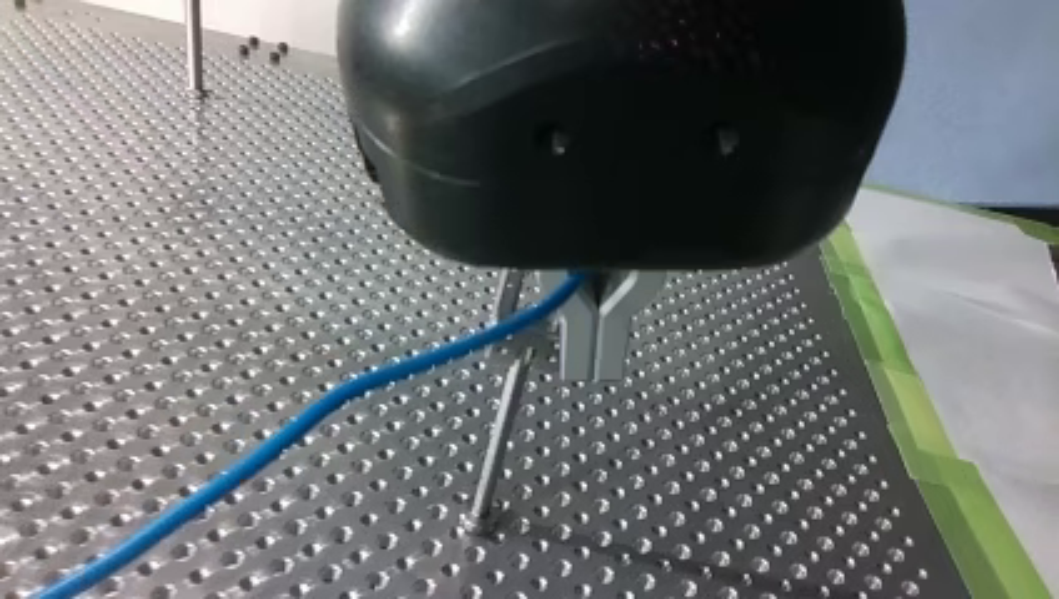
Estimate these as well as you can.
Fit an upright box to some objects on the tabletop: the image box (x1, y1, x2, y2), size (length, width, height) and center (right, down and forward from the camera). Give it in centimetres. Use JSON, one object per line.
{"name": "metal rod", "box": [467, 349, 534, 532], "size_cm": [0.9, 0.7, 10.1], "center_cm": [-1.4, 6.7, 32.4]}

